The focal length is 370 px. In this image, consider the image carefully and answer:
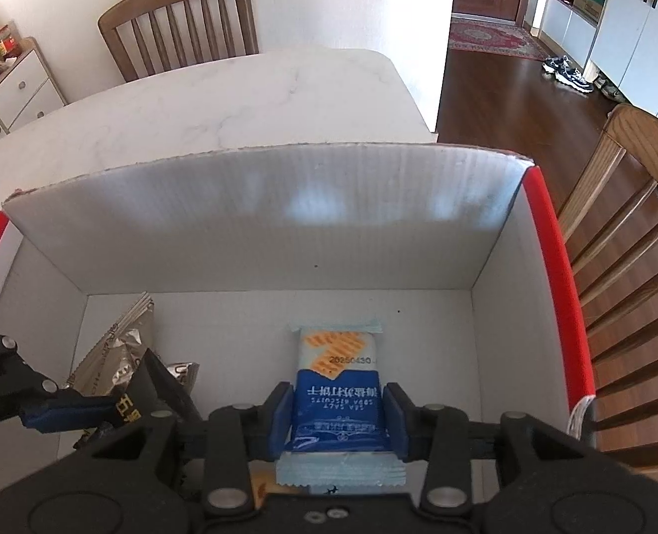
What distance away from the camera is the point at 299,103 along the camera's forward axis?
0.340 meters

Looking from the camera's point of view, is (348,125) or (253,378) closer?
(253,378)

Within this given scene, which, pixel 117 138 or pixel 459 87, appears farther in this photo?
pixel 459 87

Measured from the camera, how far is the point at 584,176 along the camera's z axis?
1.448 ft

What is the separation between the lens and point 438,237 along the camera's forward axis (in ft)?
0.581

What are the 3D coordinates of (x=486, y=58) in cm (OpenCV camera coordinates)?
(92.0, -127.7, 183.1)

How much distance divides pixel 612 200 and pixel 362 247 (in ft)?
5.074

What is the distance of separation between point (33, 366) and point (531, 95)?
216.5 centimetres

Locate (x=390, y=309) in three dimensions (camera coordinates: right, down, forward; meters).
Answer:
(0.036, 0.025, 0.218)

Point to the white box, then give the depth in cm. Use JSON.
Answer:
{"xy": [257, 223], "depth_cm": 17.7}

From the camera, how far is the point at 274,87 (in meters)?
0.361

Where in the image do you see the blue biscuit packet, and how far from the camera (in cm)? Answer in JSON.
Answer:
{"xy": [337, 388], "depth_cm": 14.2}

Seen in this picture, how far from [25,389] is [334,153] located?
0.154 meters

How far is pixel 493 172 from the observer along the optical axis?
0.137m

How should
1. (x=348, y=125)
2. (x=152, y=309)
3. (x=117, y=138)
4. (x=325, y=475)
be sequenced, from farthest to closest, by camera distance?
(x=117, y=138) > (x=348, y=125) > (x=152, y=309) > (x=325, y=475)

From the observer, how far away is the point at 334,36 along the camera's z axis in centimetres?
96.8

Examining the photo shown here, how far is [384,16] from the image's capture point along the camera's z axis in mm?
909

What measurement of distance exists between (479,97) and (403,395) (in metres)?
1.868

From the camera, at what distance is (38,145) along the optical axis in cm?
38.1
